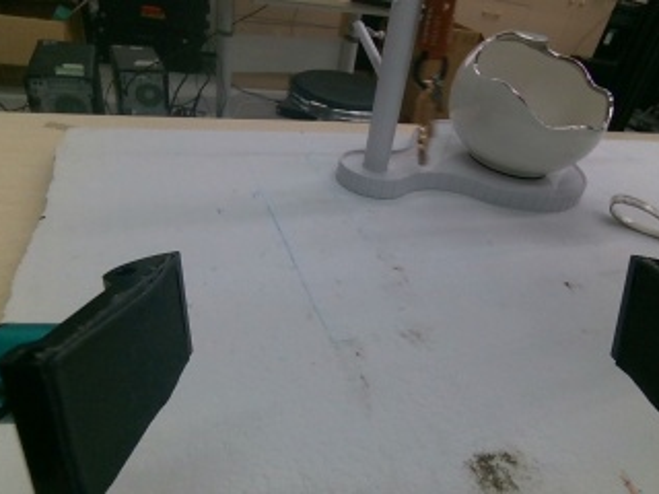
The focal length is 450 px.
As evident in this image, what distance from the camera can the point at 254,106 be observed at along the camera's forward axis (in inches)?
91.62

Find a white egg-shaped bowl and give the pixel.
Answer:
[528,101]

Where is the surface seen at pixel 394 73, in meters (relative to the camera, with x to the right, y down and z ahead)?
(0.044, -0.118, 0.301)

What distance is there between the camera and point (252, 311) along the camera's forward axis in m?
0.23

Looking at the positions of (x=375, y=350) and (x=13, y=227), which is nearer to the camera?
(x=375, y=350)

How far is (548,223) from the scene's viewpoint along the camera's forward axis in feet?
1.17

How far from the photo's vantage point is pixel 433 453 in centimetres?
17.7

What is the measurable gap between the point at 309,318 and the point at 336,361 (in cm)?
3.0

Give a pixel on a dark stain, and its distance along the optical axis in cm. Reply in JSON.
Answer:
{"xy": [497, 468], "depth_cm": 17.4}

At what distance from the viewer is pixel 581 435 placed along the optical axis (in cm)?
19.2

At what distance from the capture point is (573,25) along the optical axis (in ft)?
9.84

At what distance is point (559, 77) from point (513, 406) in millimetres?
332

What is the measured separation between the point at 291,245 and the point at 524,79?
0.28m

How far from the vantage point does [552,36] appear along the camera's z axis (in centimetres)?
299.8

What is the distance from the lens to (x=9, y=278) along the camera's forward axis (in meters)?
0.25

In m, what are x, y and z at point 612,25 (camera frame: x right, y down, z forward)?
(2.079, -1.628, 3.136)

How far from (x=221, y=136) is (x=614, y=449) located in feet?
1.17

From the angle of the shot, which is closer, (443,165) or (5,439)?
(5,439)

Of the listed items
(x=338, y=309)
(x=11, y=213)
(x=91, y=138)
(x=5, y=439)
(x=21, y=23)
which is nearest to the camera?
(x=5, y=439)
